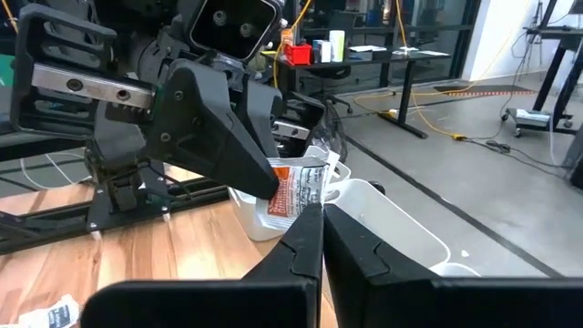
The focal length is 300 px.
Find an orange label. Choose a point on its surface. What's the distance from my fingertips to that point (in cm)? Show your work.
Where the fingertips would meet: at (326, 214), depth ≈ 10.9 cm
Orange label: at (278, 201), depth ≈ 13.6 cm
Ahead = object depth − fingertip depth = 13.6 − 10.9 = 2.7 cm
Right of the fingertips ≈ -1.9 cm
Down from the fingertips ≈ -0.1 cm
Total distance = √(ahead² + right² + down²) = √(2.7² + (-1.9)² + (-0.1)²) = 3.3 cm
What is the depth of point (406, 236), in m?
0.40
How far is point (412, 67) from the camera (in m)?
2.98
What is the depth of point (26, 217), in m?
0.48
